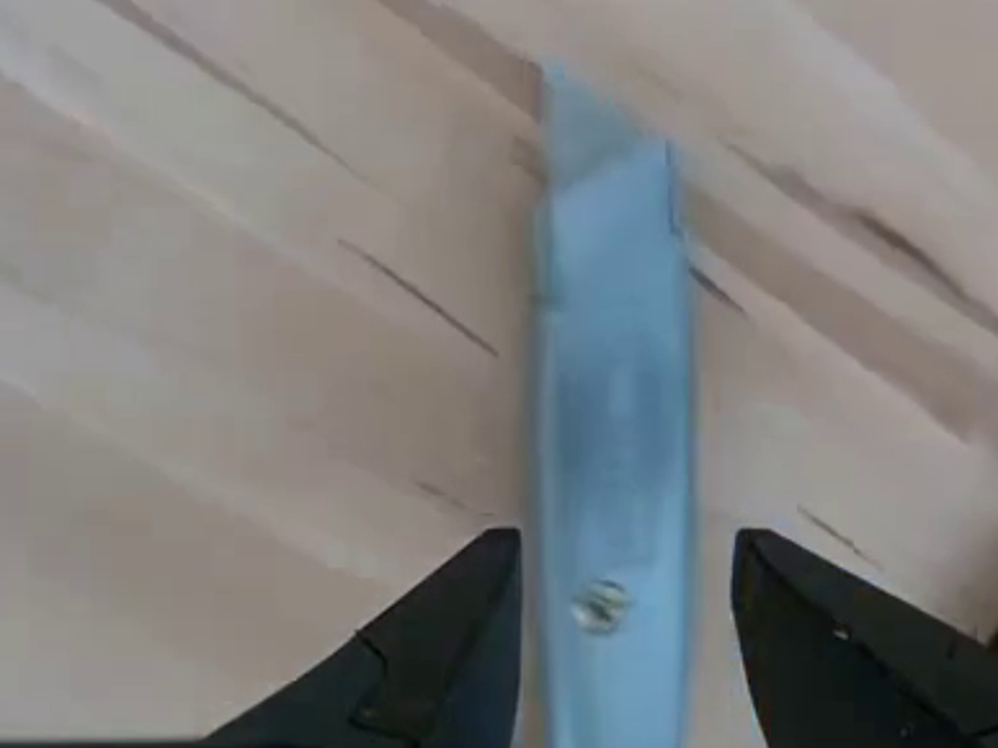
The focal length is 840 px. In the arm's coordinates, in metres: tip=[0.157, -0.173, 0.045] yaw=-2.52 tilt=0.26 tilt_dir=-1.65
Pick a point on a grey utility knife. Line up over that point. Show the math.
Grey utility knife: pixel (604, 450)
Spot straight below the gripper: (578, 490)
Error right in the image ~ 0.005 m
Error up in the image ~ 0.007 m
Image right, in the arm's axes = (cos(yaw), sin(yaw)) = (cos(-2.52), sin(-2.52)) = (-0.813, -0.582)
Image up, in the arm's axes = (-sin(yaw), cos(yaw)) = (0.582, -0.813)
Move = error right * image right + error up * image up = 0.005 * (-0.813, -0.582) + 0.007 * (0.582, -0.813) = (0.000, -0.009) m
Target = tip + move = (0.157, -0.173) + (0.000, -0.009) = (0.157, -0.182) m
Distance to move = sqrt(0.000**2 + (-0.009)**2) = 0.009 m
Already lined up (within 0.02 m)? 0.009 < 0.02, so yes
